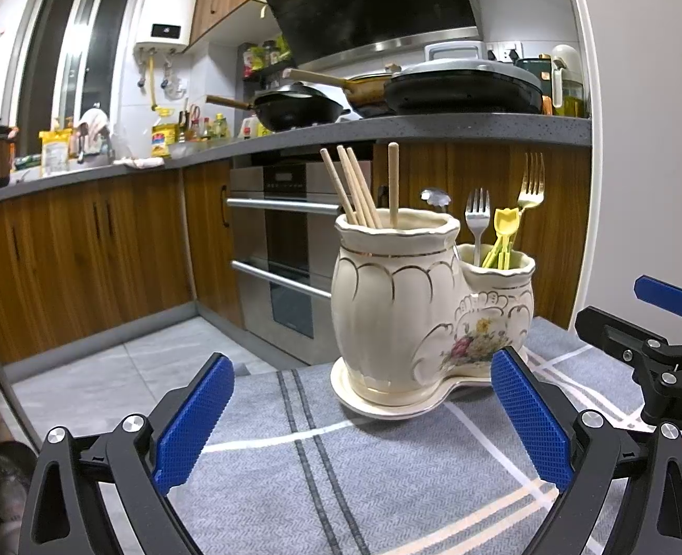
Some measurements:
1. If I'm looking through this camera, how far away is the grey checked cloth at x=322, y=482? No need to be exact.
18 centimetres
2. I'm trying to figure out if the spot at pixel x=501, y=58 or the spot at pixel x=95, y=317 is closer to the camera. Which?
the spot at pixel x=501, y=58
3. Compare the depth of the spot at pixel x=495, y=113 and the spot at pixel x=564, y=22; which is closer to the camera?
the spot at pixel x=495, y=113
